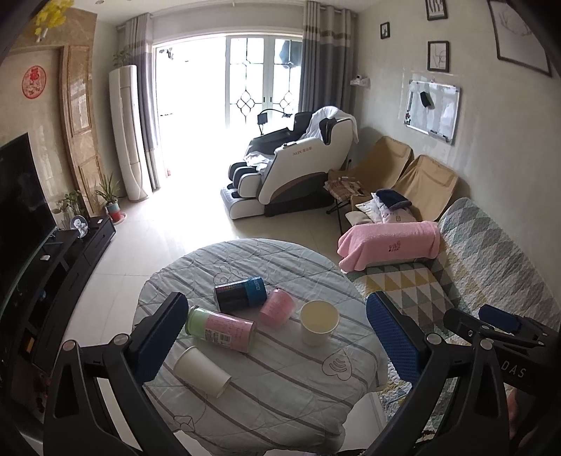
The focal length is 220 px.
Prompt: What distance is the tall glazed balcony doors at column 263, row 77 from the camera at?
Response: Close to 2.26 meters.

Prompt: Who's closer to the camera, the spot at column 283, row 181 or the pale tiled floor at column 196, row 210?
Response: I'd say the spot at column 283, row 181.

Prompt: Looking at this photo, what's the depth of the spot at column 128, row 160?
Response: 2.05 meters or so.

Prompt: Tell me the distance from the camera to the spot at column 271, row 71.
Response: Somewhere near 2.23 meters.

